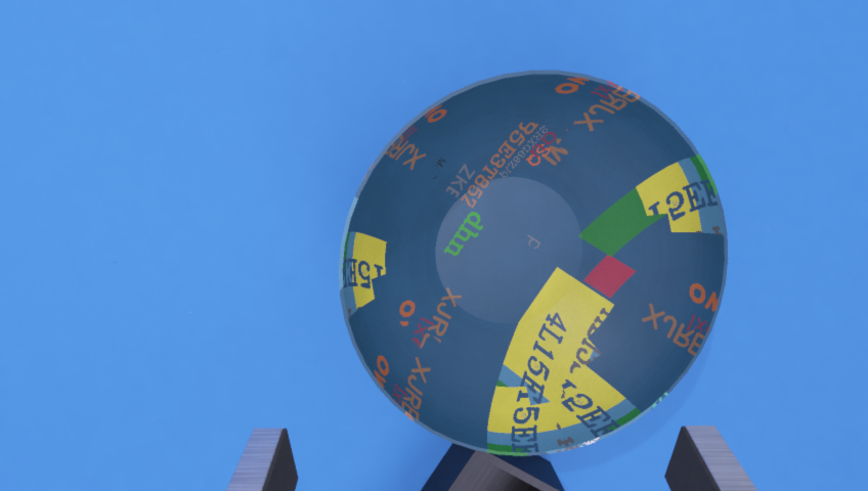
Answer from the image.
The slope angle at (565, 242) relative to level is 0°.
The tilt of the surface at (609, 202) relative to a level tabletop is 42°.
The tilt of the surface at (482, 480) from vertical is 90°.
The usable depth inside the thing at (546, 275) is 4.4 centimetres.
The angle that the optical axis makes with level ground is 79°.
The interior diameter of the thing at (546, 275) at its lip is 13.6 centimetres.
